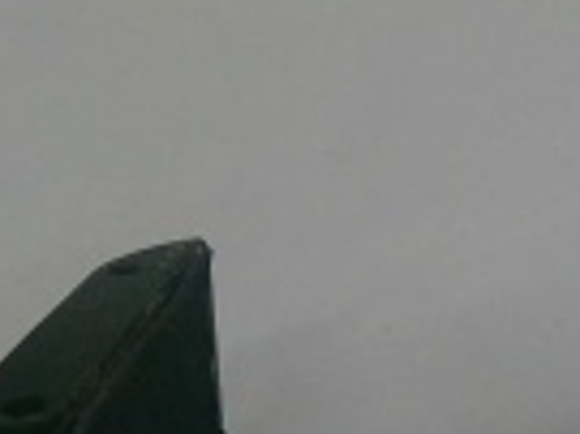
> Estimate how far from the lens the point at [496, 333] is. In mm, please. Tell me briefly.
From where the picture was taken, the point at [496, 333] is about 183 millimeters away.
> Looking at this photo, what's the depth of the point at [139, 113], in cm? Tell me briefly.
The point at [139, 113] sits 23.4 centimeters from the camera.
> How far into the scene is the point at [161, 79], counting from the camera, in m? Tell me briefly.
The camera sees the point at [161, 79] at a depth of 0.243 meters.
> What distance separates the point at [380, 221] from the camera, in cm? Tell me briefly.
From the viewpoint of this photo, the point at [380, 221] is 20.6 centimeters away.
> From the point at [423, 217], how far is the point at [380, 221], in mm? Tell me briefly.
The point at [423, 217] and the point at [380, 221] are 10 millimeters apart.
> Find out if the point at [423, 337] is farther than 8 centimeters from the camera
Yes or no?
yes
